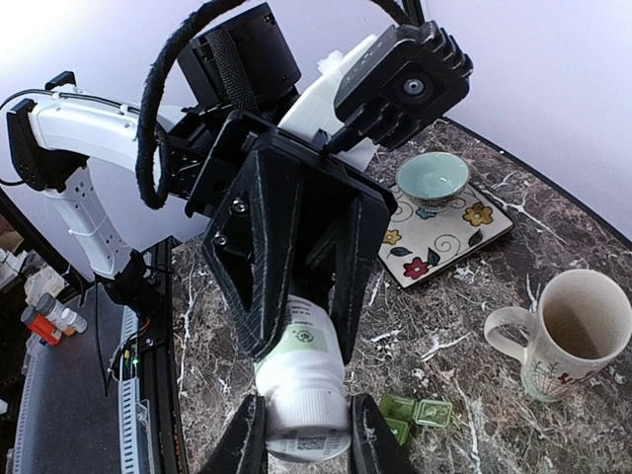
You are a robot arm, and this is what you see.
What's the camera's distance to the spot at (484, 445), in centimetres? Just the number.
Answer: 27.9
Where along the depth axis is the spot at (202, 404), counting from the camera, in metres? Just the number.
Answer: 0.432
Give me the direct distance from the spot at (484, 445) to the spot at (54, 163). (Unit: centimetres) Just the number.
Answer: 57.7
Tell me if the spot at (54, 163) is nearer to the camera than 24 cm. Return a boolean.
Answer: false
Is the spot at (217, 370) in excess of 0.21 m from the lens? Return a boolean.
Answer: true
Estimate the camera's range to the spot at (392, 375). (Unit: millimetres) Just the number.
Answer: 380
